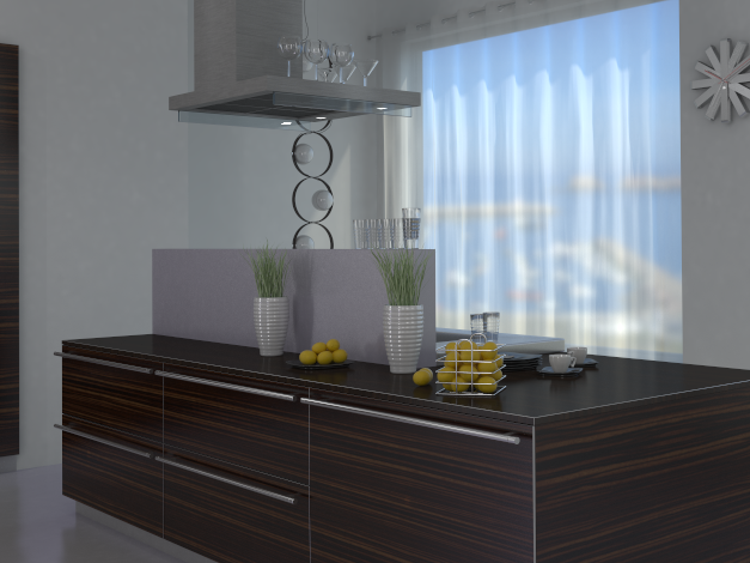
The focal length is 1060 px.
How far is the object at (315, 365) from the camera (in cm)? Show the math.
Edge pixels: (287, 365), (355, 362)
Physical size ≈ 26.0 cm
Apparent size = sqrt((355 - 287)^2 + (365 - 362)^2) = 68 px
Distance = focal length * physical size / apparent size = 1060 * 26.0 / 68 = 405.3 cm
